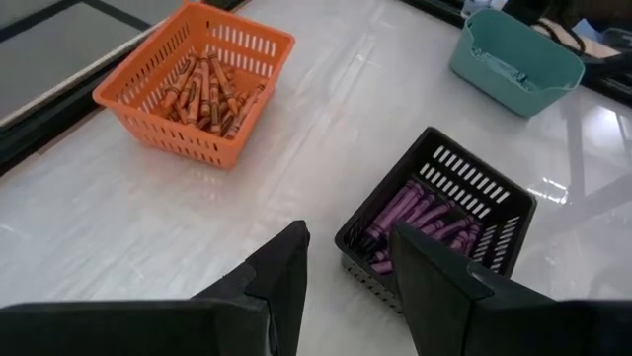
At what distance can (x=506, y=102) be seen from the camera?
16.96 inches

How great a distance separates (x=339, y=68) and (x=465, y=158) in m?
0.199

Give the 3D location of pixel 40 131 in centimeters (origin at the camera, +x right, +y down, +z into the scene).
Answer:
(-22.8, -4.1, 26.0)

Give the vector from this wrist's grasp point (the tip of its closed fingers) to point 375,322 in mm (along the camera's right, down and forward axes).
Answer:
(34, 91, 138)

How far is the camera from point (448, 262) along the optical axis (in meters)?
0.074

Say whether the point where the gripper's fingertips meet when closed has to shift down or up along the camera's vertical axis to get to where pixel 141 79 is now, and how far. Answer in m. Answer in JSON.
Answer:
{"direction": "up", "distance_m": 0.105}

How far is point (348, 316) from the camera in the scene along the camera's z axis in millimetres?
246

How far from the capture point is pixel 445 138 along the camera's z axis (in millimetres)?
294

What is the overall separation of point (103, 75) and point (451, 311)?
353mm

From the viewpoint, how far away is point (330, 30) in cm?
44.8

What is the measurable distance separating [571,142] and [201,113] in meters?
0.472

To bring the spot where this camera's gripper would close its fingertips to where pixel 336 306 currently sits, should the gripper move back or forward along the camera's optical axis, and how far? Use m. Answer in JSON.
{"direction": "forward", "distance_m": 0.138}

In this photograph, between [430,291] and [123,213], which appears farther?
[123,213]

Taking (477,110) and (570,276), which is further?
(477,110)

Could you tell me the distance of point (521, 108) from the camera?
425 millimetres

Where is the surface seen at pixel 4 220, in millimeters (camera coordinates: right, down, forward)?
(-228, 29, 229)

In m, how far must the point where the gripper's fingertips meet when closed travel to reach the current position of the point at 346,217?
0.184

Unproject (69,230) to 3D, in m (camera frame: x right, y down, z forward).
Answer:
(-0.185, 0.037, 0.235)

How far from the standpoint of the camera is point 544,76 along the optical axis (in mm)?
457

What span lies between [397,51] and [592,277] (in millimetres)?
352

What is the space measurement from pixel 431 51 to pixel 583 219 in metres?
0.293

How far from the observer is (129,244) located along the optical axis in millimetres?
239

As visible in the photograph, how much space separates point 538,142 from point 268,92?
360 millimetres

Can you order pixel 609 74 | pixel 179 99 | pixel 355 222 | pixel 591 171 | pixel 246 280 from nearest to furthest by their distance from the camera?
1. pixel 246 280
2. pixel 355 222
3. pixel 179 99
4. pixel 591 171
5. pixel 609 74

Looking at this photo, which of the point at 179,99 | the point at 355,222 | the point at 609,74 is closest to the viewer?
the point at 355,222

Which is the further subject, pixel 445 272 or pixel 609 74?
pixel 609 74

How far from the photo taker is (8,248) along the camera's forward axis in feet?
0.722
